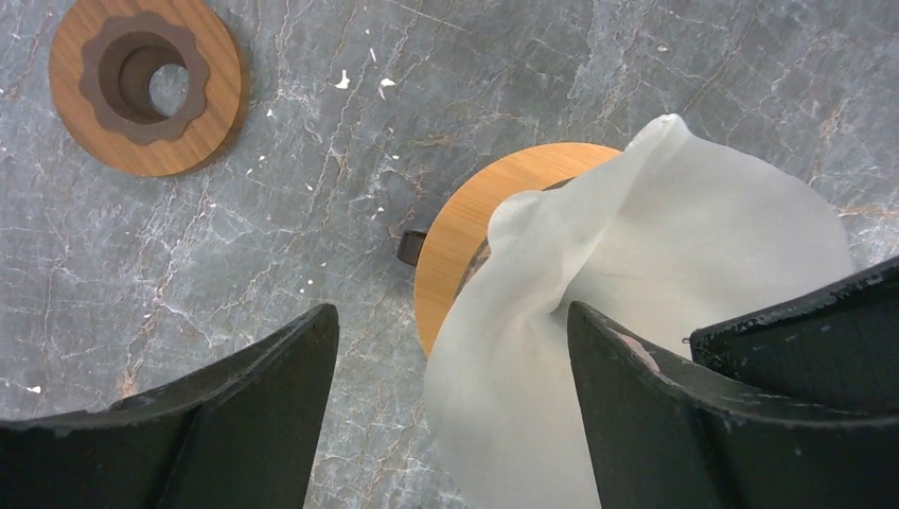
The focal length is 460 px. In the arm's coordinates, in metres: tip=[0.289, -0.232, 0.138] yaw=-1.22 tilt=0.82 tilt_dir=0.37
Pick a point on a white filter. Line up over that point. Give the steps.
White filter: pixel (685, 238)
Where the gripper would land: (450, 313)
Offset right in the picture ~ 0.064 m
Offset up in the picture ~ 0.024 m
Picture right, in the arm's axes = (cos(yaw), sin(yaw)) = (cos(-1.22), sin(-1.22)) = (0.344, -0.939)
Picture up, in the arm's axes = (-sin(yaw), cos(yaw)) = (0.939, 0.344)
Move = offset right * picture right + offset up * picture up = 0.064 * (0.344, -0.939) + 0.024 * (0.939, 0.344) = (0.045, -0.052) m
New position = tip + move = (0.289, -0.232) + (0.045, -0.052) = (0.334, -0.284) m
Distance to move = sqrt(0.045**2 + (-0.052)**2) = 0.069 m
Lined up before the move (within 0.02 m)? 0.069 >= 0.02, so no
